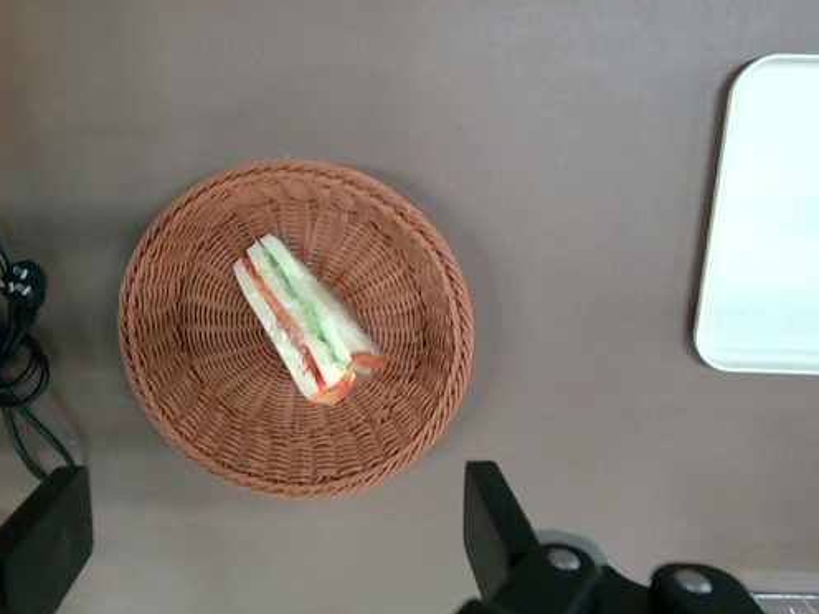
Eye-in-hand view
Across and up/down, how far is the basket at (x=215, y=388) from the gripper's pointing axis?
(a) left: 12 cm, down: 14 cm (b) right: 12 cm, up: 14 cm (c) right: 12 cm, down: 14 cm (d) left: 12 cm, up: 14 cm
(a) left: 12 cm, down: 14 cm
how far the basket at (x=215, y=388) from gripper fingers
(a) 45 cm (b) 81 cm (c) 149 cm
(a) 45 cm
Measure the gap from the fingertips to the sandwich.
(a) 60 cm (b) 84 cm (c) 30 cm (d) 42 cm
(c) 30 cm
